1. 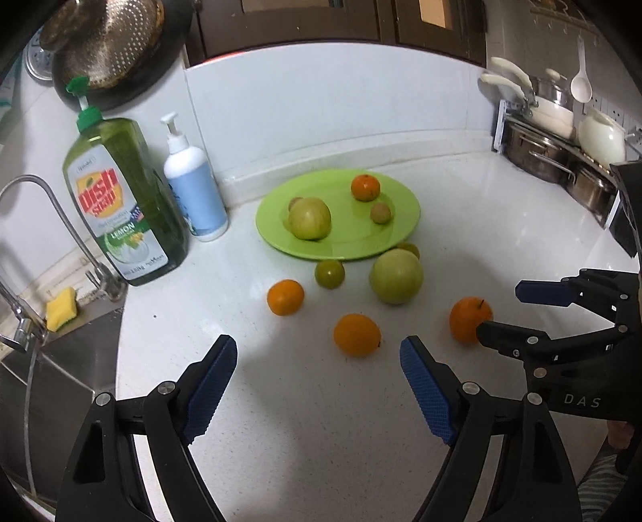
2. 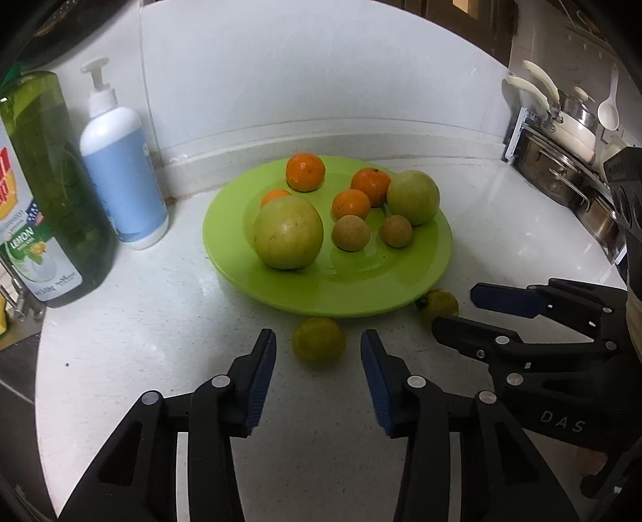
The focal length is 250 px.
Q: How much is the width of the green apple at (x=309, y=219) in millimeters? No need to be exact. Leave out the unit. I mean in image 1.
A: 49
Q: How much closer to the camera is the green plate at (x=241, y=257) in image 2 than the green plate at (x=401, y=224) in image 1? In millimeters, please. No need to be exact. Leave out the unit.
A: 114
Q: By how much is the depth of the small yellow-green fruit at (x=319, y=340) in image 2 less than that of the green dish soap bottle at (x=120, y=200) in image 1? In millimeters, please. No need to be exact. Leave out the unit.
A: 75
